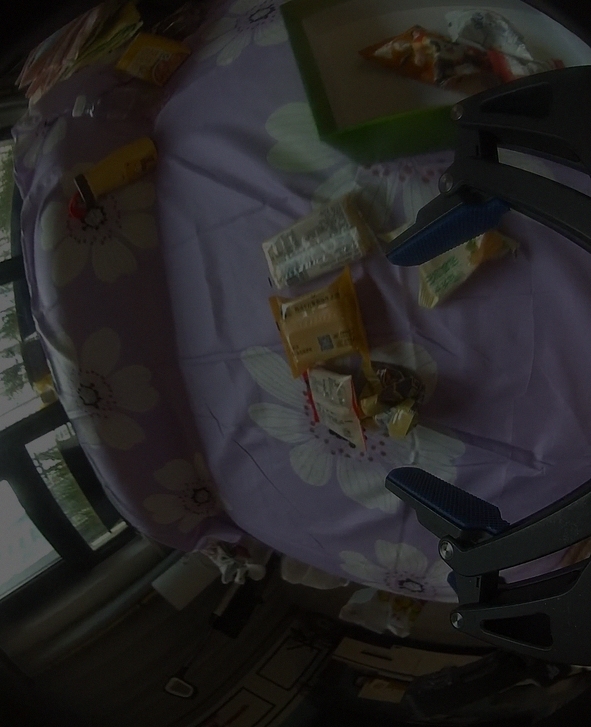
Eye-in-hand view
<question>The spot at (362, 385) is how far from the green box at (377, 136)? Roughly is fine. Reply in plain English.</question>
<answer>The distance is about 21 cm.</answer>
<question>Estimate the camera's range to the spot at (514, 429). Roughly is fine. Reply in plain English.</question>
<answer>Somewhere near 20 cm.</answer>
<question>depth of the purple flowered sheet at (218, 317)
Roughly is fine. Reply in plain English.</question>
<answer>The camera is 34 cm from the purple flowered sheet at (218, 317).</answer>
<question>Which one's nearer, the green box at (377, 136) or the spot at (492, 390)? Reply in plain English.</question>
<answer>The green box at (377, 136) is closest.</answer>
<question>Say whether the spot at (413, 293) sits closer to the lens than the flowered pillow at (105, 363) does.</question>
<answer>Yes.</answer>
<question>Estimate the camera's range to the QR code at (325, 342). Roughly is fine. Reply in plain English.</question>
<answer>I'd say 24 cm.</answer>
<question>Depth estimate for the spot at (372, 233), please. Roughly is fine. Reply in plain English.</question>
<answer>Around 21 cm.</answer>
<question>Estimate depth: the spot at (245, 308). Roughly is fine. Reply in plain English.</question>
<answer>32 cm from the camera.</answer>
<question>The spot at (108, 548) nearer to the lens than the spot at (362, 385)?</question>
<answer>No.</answer>
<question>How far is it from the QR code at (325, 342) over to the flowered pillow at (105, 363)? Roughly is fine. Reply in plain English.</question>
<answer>38 cm or so.</answer>
